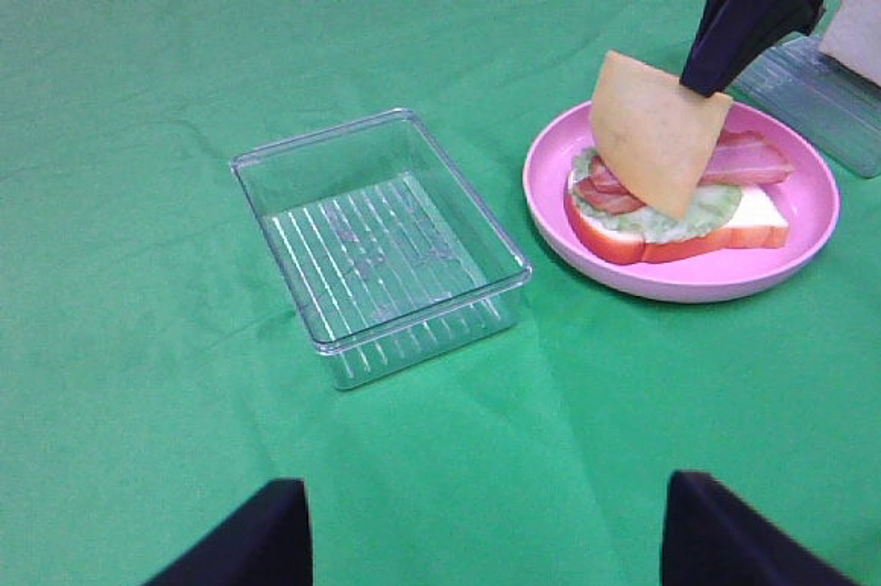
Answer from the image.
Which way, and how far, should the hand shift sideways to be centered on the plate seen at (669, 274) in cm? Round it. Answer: right 13 cm
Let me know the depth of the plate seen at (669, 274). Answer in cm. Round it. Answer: 49 cm
